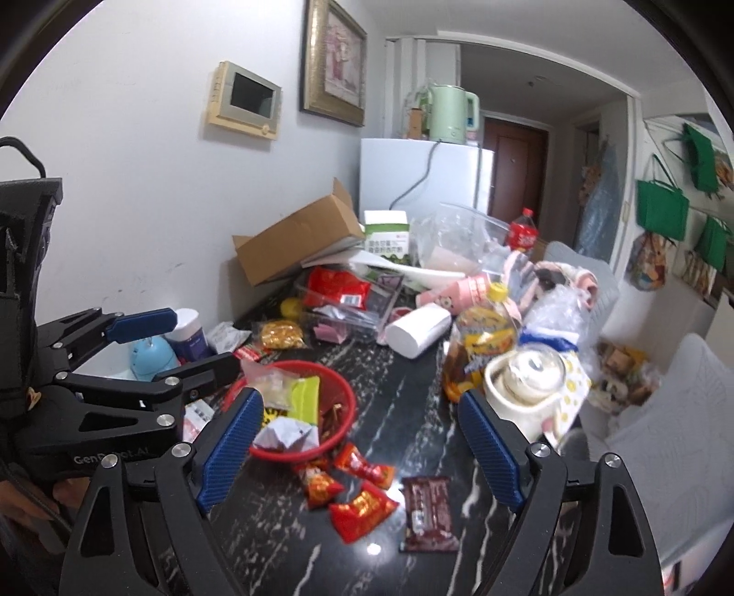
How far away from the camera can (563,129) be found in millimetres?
2165

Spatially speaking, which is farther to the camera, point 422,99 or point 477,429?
point 422,99

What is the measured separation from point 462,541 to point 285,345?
0.451 m

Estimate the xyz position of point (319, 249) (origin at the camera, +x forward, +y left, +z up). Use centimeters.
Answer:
(51.1, 7.6, 11.7)

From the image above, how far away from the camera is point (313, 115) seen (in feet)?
2.432

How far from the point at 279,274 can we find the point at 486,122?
3762mm

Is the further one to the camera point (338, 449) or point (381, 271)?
point (381, 271)

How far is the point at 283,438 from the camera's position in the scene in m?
0.295

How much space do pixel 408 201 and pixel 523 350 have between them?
0.843 metres

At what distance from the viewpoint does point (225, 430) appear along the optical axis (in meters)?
0.081

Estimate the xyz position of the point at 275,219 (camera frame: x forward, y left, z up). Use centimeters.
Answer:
(72.2, 23.5, 25.7)

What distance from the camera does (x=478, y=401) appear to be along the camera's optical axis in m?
0.100

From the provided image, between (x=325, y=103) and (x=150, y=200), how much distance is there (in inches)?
24.95

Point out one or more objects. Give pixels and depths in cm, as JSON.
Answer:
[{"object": "brown chocolate packet", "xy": [429, 514], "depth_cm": 24.6}, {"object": "red basket", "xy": [342, 429], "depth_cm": 32.0}]

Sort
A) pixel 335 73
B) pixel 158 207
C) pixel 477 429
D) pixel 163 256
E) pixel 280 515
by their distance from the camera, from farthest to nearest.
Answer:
pixel 335 73
pixel 163 256
pixel 158 207
pixel 280 515
pixel 477 429

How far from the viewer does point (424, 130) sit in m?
0.995

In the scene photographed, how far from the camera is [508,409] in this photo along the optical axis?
266 millimetres

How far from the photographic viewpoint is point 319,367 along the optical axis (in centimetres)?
42.0
